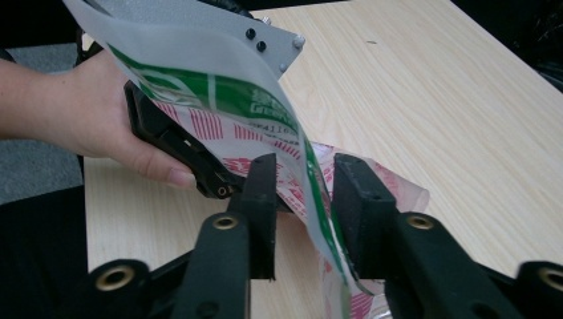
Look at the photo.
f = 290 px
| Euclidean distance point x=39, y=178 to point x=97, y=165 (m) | 0.862 |
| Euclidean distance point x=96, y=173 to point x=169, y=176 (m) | 0.135 |
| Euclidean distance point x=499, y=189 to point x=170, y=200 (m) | 0.331 |
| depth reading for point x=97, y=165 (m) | 0.267 |
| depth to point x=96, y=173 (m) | 0.262 |
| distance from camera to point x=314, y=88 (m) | 0.352 |
